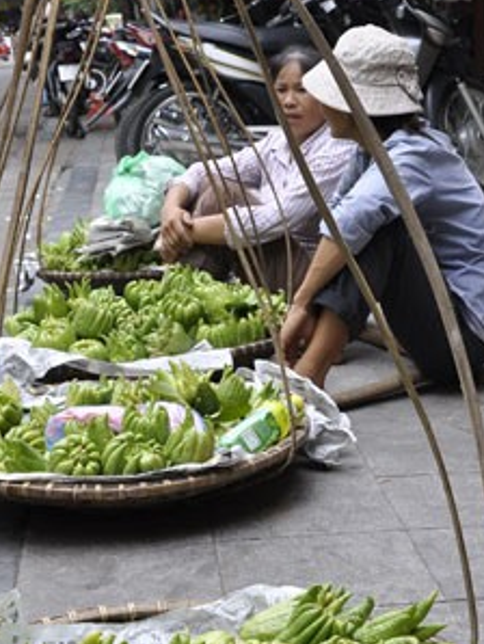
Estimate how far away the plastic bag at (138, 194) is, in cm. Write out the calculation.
Opposite edges: (157, 154), (122, 222)
True size ≈ 29.6 cm
Size in pixels = sqrt((157 - 122)^2 + (222 - 154)^2) = 76 px
Focal length ≈ 1510 px
Distance from the camera = focal length * true size / size in pixels = 1510 * 29.6 / 76 = 588.1 cm
